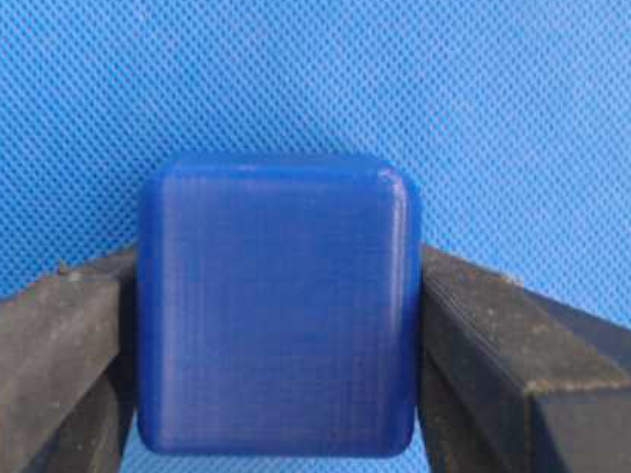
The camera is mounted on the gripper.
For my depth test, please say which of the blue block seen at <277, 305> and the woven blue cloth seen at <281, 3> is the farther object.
The woven blue cloth.
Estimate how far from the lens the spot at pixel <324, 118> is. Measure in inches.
~6.6 in.
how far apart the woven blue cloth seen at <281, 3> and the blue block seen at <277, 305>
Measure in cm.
~6.1 cm.
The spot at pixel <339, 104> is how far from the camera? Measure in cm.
~16.9 cm.
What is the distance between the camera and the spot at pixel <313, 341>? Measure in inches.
~5.1 in.
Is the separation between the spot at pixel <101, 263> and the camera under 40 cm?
Yes.
